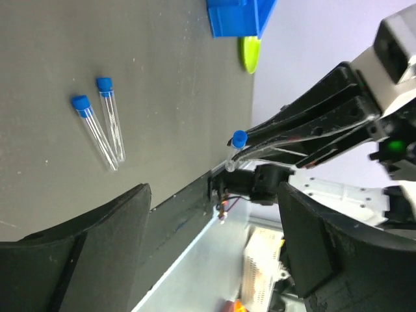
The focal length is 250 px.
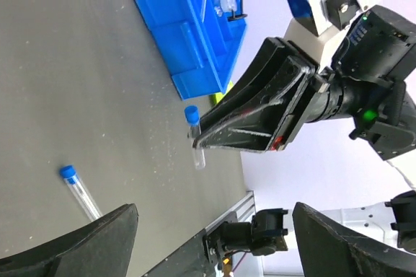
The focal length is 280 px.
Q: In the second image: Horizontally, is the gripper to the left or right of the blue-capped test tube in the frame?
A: right
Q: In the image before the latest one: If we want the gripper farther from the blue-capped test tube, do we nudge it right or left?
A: right
